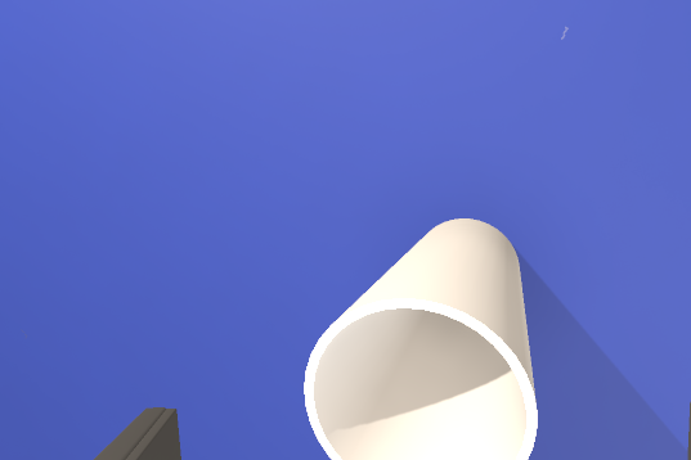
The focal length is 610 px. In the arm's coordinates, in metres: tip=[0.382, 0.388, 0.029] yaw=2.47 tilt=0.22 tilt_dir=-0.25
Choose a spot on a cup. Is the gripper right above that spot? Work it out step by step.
Cup: pixel (430, 374)
Going straight down, the gripper lands at: (476, 295)
Gap right in the picture ≈ -0.023 m
Gap up in the picture ≈ -0.050 m
Picture right, in the arm's axes = (cos(yaw), sin(yaw)) = (cos(2.47), sin(2.47)) = (-0.783, 0.622)
Picture up, in the arm's axes = (-sin(yaw), cos(yaw)) = (-0.622, -0.783)
Move = gap right · picture right + gap up · picture up = -0.023 · (-0.783, 0.622) + (-0.050) · (-0.622, -0.783) = (0.049, 0.025) m
Target = tip + move = (0.382, 0.388) + (0.049, 0.025) = (0.431, 0.413) m
Length of the move = √(0.049² + 0.025²) = 0.055 m
Lined up (within 0.02 m)? 0.055 ≥ 0.02, so no
